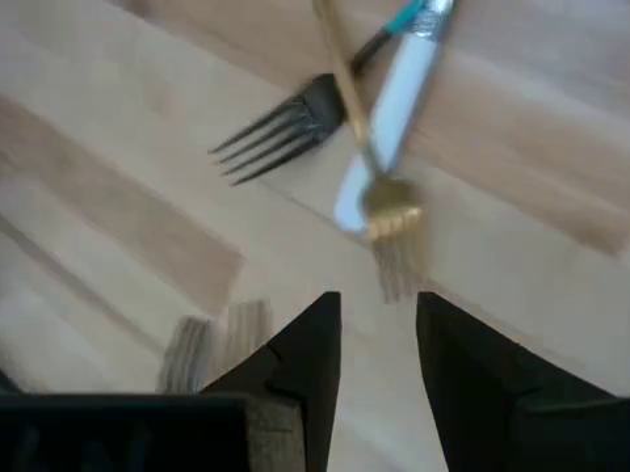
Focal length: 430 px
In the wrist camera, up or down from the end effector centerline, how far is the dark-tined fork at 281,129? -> 33 mm up
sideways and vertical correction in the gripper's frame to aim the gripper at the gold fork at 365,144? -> 1 mm left, 29 mm up
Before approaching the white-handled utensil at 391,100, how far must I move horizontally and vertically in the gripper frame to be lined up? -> 9 mm right, 47 mm up
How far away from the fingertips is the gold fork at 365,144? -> about 92 mm
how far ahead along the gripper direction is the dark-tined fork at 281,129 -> about 113 mm
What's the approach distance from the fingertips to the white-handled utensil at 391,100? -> about 83 mm
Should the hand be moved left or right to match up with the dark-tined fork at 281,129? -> left
